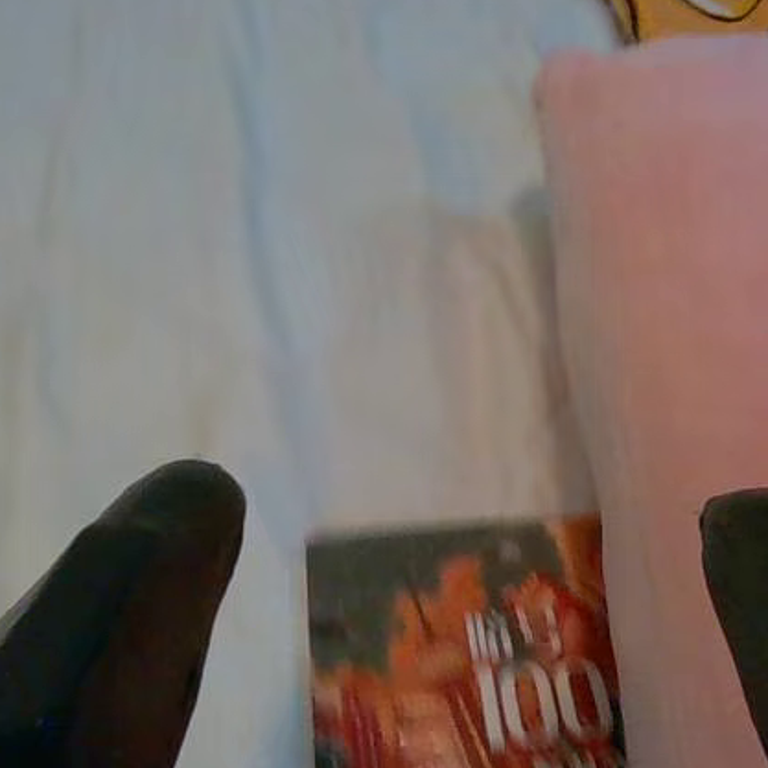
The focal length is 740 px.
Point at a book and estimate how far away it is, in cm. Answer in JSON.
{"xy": [459, 687], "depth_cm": 23.5}
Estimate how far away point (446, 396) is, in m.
0.300
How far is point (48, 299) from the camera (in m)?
0.321
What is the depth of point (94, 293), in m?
0.324
